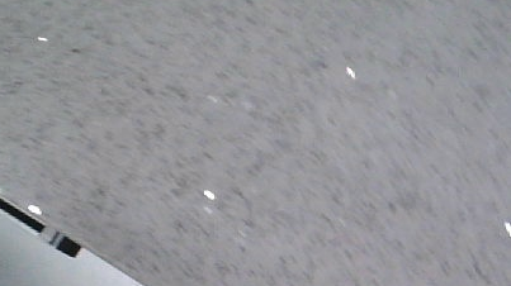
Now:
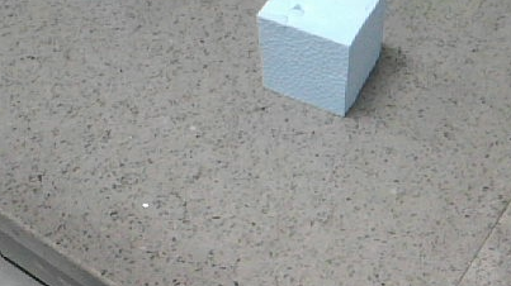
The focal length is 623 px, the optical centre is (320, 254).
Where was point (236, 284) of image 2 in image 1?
out of view
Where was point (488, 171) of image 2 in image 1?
out of view
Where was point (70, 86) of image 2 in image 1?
[123, 80]
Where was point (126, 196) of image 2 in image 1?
[191, 205]
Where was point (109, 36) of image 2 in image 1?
[157, 9]
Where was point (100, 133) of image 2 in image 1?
[159, 132]
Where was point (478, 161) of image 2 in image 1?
out of view
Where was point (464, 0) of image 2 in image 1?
out of view
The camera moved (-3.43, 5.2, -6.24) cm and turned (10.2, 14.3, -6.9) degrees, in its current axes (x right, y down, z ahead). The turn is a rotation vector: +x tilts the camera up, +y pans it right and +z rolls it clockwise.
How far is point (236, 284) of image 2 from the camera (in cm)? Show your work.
In image 1: out of view, so can't triangulate
Estimated depth ≈ 34.3 cm
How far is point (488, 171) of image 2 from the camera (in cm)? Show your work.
In image 1: out of view, so can't triangulate
Estimated depth ≈ 38.6 cm
